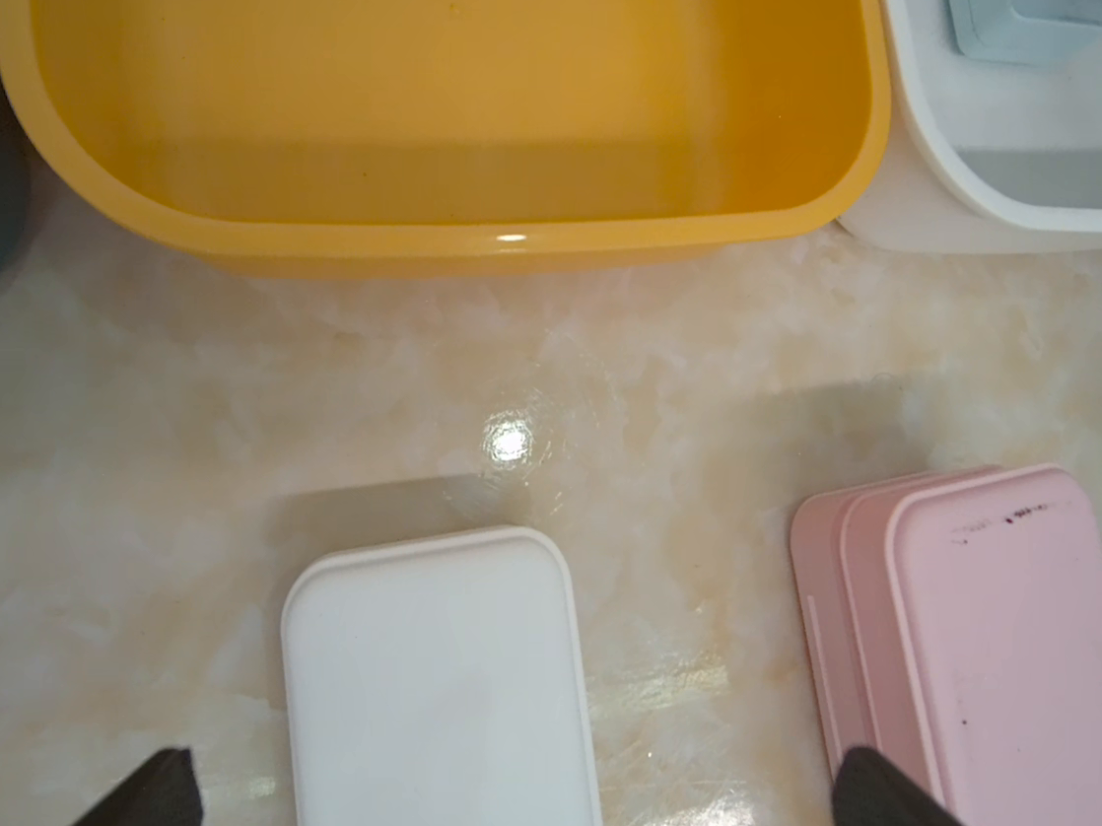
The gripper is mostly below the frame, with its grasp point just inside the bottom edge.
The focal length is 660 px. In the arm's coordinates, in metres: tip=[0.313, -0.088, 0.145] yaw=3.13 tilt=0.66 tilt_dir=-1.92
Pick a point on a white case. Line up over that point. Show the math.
White case: pixel (444, 760)
Where the gripper would land: (431, 650)
Offset right in the image: about 0.004 m
Offset up in the image: about -0.029 m
Image right, in the arm's axes = (cos(yaw), sin(yaw)) = (cos(3.13), sin(3.13)) = (-1.000, 0.012)
Image up, in the arm's axes = (-sin(yaw), cos(yaw)) = (-0.012, -1.000)
Move = offset right * image right + offset up * image up = 0.004 * (-1.000, 0.012) + (-0.029) * (-0.012, -1.000) = (-0.004, 0.029) m
Goal = tip + move = (0.313, -0.088) + (-0.004, 0.029) = (0.309, -0.059) m
Length of the move = sqrt((-0.004)^2 + 0.029^2) = 0.029 m
Lined up before the move (within 0.02 m)? 0.029 >= 0.02, so no
